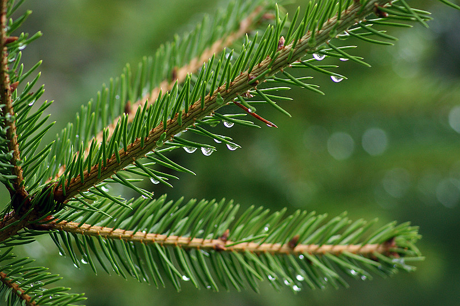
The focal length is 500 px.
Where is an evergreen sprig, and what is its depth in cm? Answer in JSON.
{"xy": [230, 244], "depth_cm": 16.1}
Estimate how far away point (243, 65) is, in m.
0.138
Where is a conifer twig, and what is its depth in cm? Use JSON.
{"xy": [213, 244], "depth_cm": 16.2}
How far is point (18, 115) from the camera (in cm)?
13.1
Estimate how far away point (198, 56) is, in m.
0.209
